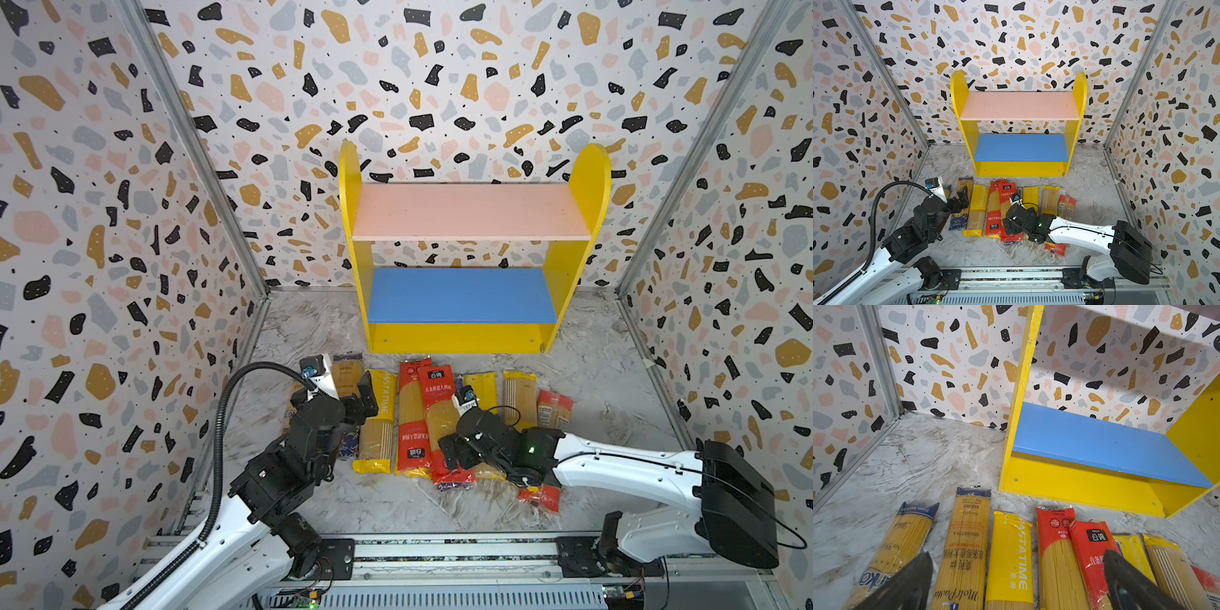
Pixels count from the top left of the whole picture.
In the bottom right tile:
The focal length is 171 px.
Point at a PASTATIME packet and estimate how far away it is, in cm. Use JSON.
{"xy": [1010, 556], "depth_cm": 31.1}
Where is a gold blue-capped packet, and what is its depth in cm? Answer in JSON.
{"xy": [965, 542], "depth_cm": 31.0}
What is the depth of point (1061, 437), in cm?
40.0
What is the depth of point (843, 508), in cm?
33.3
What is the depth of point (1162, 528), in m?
0.47
